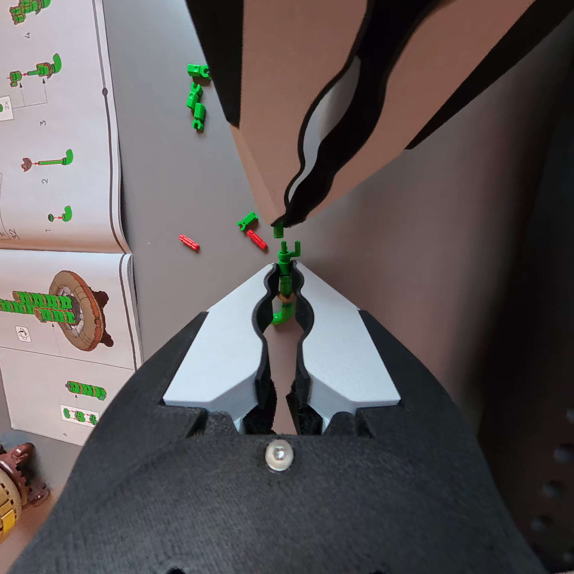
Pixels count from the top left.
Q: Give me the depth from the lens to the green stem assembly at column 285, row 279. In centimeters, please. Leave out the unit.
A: 14.7
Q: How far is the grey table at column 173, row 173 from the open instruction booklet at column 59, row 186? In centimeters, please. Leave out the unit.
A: 9.7
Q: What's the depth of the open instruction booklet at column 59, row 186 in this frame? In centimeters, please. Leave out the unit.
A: 18.5
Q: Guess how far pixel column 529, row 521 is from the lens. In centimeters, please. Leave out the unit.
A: 13.7
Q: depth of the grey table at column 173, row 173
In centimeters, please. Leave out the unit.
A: 16.8
